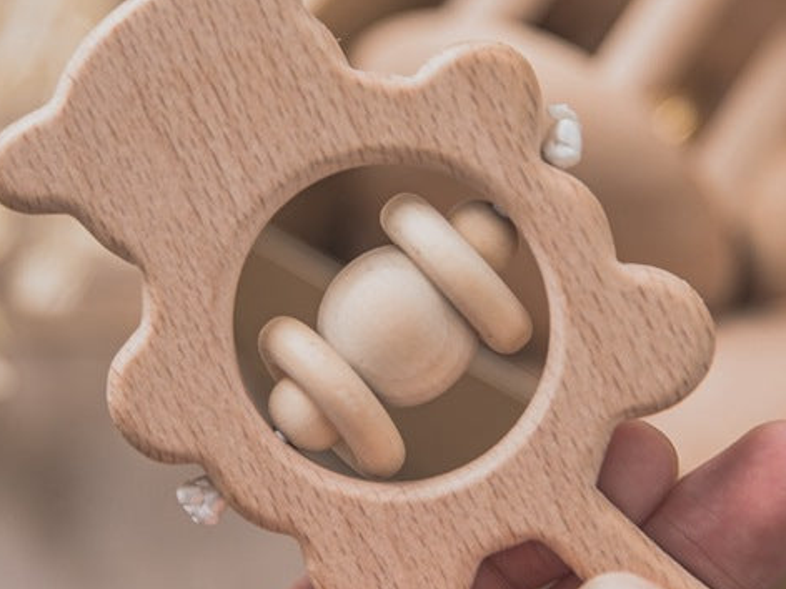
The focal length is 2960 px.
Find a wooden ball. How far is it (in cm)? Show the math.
Location: (395, 328)
Opposite edges: (342, 270), (450, 385)
Size in pixels = √((450 − 342)² + (385 − 270)²) = 158 px
True size ≈ 2.0 cm
Depth = focal length × true size ÷ size in pixels = 2960 × 2.0 ÷ 158 = 37.5 cm
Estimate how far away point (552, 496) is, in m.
0.377
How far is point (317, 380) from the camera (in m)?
0.364
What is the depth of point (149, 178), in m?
0.366
